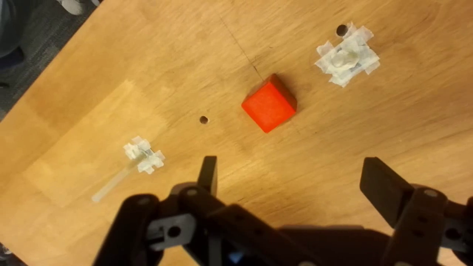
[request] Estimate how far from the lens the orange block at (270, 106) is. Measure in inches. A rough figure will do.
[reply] approximately 10 in
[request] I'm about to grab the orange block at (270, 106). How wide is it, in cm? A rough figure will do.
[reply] approximately 4 cm
